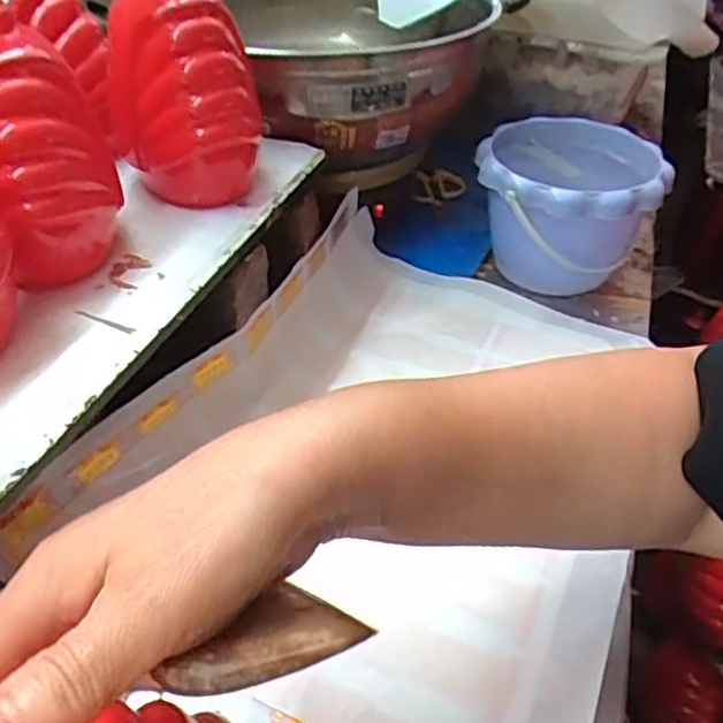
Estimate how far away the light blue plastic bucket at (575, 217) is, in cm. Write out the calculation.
Endpoints: (477, 179), (674, 179)
Physical span ≈ 17.6 cm
Span in pixels = 674 - 477 = 197 px
Focal length ≈ 720 px
Depth = focal length × physical span / span in pixels = 720 × 17.6 / 197 = 64.3 cm
